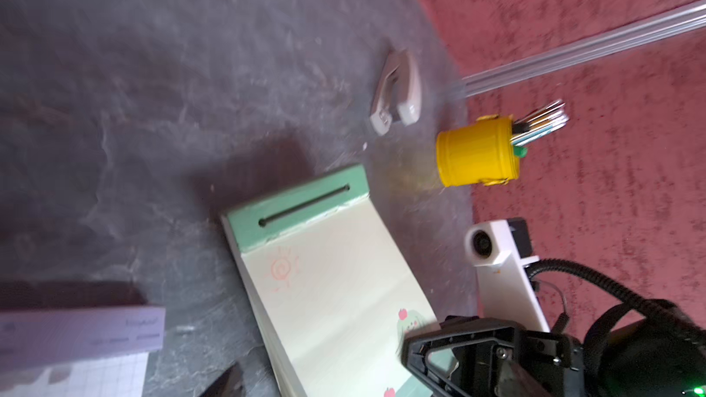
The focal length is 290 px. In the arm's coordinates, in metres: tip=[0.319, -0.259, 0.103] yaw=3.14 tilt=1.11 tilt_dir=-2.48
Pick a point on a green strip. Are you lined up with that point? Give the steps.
Green strip: at (269, 217)
Where the gripper would land if lowered straight down: (199, 331)
Gap right in the image ≈ 0.016 m
Gap up in the image ≈ 0.055 m
Image right, in the arm's axes = (cos(yaw), sin(yaw)) = (cos(3.14), sin(3.14)) = (-1.000, 0.002)
Image up, in the arm's axes = (-sin(yaw), cos(yaw)) = (-0.002, -1.000)
Move = gap right × image right + gap up × image up = 0.016 × (-1.000, 0.002) + 0.055 × (-0.002, -1.000) = (-0.016, -0.055) m
New position = tip + move = (0.319, -0.259) + (-0.016, -0.055) = (0.303, -0.314) m
Length of the move = √((-0.016)² + (-0.055)²) = 0.057 m
Lined up (within 0.02 m)? 0.057 ≥ 0.02, so no
